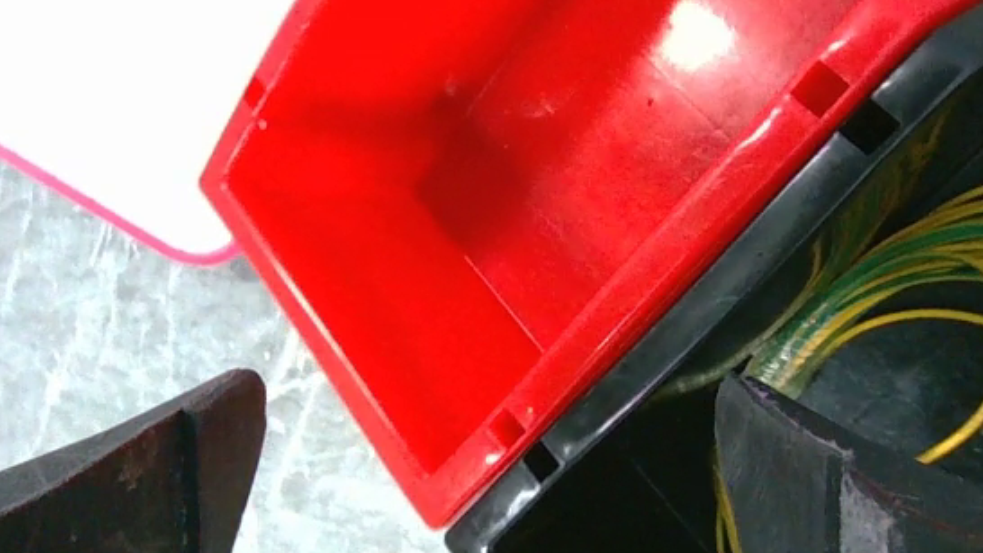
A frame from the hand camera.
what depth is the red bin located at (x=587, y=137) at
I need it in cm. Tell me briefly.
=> 23.8 cm or so.
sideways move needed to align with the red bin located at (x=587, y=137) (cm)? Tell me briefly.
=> 2.7 cm to the right, more or less.
